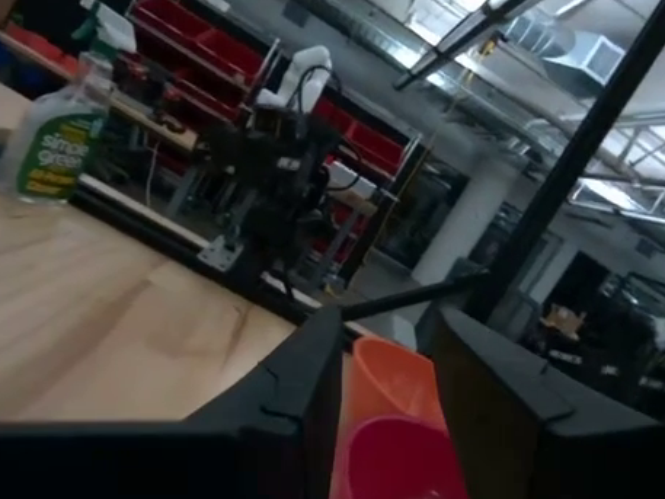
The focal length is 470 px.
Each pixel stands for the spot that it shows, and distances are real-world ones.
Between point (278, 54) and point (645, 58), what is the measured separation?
356.6cm

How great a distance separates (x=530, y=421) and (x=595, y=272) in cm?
563.1

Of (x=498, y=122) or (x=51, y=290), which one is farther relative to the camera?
(x=498, y=122)

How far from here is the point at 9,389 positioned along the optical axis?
1.164 ft

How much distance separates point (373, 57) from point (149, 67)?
9.290ft

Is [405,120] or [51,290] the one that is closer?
[51,290]

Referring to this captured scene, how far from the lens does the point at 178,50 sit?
3.88 metres

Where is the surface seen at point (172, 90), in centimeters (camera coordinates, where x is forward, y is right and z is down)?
(292.5, -98.0, -97.3)

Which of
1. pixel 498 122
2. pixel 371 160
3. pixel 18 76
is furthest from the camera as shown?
pixel 498 122

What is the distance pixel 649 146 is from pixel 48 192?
5180 millimetres

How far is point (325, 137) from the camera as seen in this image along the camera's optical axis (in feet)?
2.26

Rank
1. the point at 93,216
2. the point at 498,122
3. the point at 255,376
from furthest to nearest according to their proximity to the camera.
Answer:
the point at 498,122 > the point at 93,216 > the point at 255,376

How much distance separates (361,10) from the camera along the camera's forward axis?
190.59 inches

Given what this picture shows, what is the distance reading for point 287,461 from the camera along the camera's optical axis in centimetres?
5.1

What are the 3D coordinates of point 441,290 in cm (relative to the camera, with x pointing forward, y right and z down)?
(79.1, 18.5, 6.9)

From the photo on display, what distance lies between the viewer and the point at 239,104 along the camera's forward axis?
3.90 m

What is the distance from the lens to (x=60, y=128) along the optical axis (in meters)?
0.64

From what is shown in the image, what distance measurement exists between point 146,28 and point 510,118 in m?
3.72

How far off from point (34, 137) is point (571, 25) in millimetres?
4277

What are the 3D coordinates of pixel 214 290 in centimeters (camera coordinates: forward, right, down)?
(73.7, -18.1, 6.3)

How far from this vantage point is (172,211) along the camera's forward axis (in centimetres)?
315.9

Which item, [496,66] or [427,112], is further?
[427,112]

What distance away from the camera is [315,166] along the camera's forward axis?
706 mm
